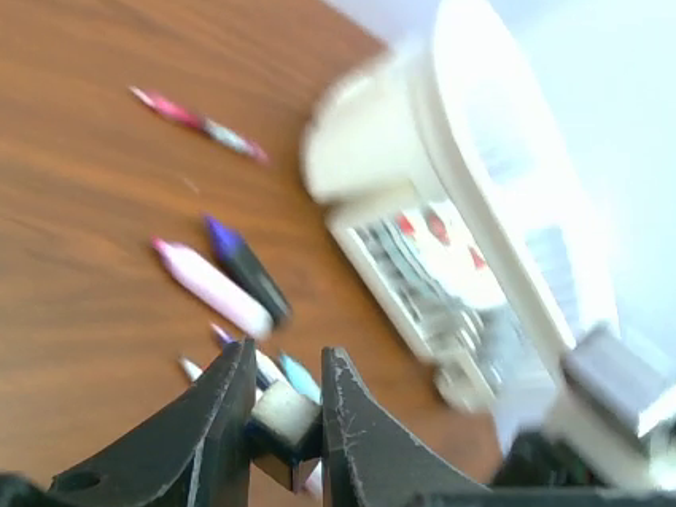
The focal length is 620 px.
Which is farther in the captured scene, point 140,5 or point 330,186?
point 330,186

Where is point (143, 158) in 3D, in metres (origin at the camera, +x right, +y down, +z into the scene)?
(-0.127, -0.062, 0.403)

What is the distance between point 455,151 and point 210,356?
22.2 cm

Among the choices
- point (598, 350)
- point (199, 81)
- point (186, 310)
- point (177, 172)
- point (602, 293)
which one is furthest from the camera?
point (602, 293)

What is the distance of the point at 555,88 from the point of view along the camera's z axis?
81.9cm

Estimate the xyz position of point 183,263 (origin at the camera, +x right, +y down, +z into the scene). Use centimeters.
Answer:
(-9.7, 0.6, 38.9)

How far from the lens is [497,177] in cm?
79.0

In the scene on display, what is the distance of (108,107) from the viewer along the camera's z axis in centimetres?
39.0

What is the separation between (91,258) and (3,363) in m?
0.078

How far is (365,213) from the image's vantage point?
524 millimetres

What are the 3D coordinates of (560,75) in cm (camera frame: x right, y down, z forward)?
(29.1, -23.3, 81.6)

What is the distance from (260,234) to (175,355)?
0.445 ft

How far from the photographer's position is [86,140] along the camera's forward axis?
368 millimetres

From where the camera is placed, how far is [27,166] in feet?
1.087

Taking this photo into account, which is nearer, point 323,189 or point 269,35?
point 323,189

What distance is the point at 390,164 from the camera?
0.485m

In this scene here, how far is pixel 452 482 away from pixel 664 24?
2.727ft

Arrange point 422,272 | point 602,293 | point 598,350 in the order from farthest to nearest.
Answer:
point 602,293 → point 422,272 → point 598,350

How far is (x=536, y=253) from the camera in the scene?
31.10 inches

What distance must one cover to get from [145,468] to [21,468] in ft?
0.827

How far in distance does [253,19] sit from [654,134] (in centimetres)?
49.6

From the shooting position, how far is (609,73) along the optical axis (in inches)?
30.79

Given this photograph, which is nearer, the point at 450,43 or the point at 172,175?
the point at 172,175
